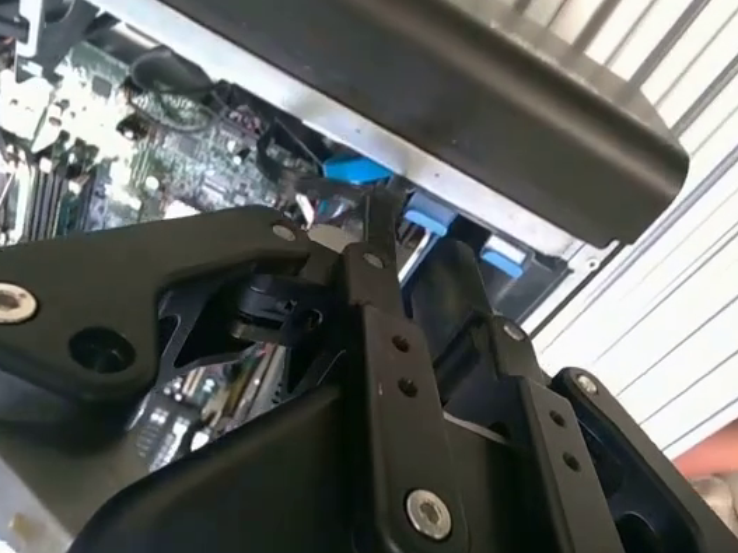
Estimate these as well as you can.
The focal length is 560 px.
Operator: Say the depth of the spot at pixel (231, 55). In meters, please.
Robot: about 0.164 meters
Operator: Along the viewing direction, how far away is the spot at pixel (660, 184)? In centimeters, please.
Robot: about 16.8 centimeters
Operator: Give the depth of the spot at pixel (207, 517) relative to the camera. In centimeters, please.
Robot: about 6.2 centimeters
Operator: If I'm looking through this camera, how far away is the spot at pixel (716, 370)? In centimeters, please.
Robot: about 40.1 centimeters
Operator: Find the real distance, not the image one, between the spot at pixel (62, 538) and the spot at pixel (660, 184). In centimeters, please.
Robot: about 17.3 centimeters
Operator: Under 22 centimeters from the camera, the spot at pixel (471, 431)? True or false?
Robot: true
